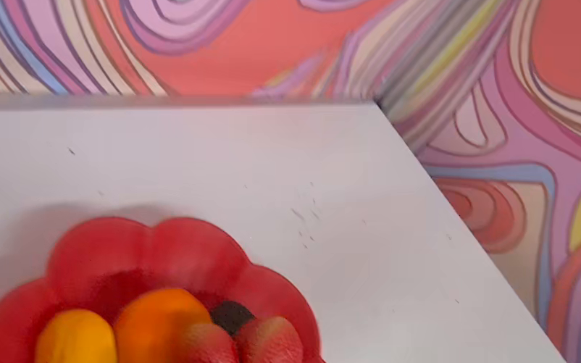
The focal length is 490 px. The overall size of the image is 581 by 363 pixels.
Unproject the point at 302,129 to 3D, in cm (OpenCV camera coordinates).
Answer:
(1.2, -6.3, 66.4)

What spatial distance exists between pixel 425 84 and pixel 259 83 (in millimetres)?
318

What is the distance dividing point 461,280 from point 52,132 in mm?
510

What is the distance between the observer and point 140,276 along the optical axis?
0.362 metres

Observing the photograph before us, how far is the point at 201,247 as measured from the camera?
0.391m

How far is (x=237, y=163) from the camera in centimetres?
54.5

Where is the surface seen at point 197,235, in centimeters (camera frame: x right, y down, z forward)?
(-7.7, 4.2, 38.9)

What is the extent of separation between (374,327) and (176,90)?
0.341 m

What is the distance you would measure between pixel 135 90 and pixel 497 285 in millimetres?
525

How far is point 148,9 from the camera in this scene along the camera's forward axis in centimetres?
48.7

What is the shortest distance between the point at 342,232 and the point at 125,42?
30.8cm

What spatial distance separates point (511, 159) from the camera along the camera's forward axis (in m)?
0.761

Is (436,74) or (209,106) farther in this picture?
(436,74)

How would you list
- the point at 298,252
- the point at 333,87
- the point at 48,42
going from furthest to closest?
the point at 333,87
the point at 298,252
the point at 48,42

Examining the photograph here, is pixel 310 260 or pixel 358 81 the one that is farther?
pixel 358 81

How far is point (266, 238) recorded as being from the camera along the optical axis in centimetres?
49.9

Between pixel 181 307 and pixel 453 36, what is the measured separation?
25.84 inches

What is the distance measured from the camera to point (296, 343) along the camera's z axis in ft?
1.004

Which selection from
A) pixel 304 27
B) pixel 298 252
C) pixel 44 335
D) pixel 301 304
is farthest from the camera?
pixel 304 27

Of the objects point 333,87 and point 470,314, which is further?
point 333,87

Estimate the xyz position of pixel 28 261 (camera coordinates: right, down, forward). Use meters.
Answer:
(-0.198, 0.056, 0.342)

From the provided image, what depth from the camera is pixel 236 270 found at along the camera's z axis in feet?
1.309

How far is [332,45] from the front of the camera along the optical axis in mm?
706
